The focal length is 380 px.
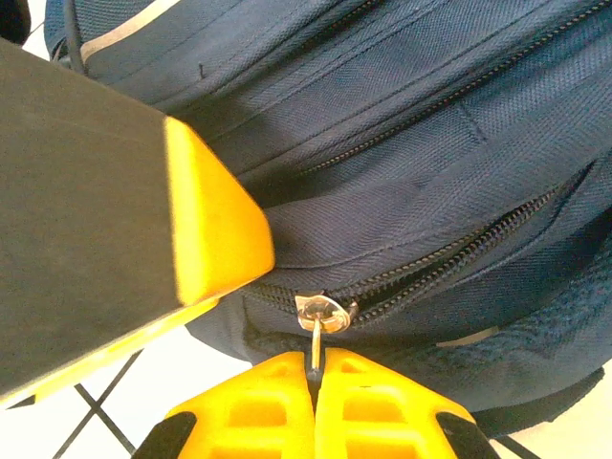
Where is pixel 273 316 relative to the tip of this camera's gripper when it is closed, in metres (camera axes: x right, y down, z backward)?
(-0.011, -0.012, -0.008)

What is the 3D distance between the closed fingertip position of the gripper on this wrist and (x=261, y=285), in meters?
0.025

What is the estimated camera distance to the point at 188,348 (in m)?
0.183

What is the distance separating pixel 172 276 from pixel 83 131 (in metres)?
0.028

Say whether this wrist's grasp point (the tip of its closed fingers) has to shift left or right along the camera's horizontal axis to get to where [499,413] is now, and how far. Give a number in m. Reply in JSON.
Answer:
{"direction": "right", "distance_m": 0.062}

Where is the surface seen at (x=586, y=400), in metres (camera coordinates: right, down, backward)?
(0.103, 0.061, -0.137)

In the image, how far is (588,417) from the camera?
135 mm

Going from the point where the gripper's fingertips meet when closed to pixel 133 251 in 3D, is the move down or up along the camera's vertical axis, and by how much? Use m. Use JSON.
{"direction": "up", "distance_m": 0.031}

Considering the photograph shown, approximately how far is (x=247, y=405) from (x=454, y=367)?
64 millimetres

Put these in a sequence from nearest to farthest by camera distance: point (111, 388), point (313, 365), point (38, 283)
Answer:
point (38, 283) < point (313, 365) < point (111, 388)

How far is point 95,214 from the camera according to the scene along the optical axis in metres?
0.058

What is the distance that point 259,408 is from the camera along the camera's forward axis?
7.1 cm

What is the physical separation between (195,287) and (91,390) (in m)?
0.170

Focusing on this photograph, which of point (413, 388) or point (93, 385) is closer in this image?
point (413, 388)

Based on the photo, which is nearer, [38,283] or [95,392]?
[38,283]

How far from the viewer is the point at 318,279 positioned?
0.296ft

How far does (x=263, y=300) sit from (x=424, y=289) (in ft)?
0.132

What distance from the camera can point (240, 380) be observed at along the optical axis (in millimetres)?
75

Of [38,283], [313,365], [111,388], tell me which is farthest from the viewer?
[111,388]

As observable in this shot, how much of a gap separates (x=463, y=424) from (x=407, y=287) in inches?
1.41

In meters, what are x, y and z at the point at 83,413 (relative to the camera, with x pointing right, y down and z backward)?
(-0.109, 0.089, -0.184)

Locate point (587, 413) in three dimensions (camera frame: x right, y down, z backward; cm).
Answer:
(10.2, 6.5, -13.6)

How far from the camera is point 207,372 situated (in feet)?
0.579

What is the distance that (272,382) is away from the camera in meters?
0.073

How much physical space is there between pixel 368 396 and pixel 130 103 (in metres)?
0.069

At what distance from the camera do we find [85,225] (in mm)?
57

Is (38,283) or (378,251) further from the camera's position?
(378,251)
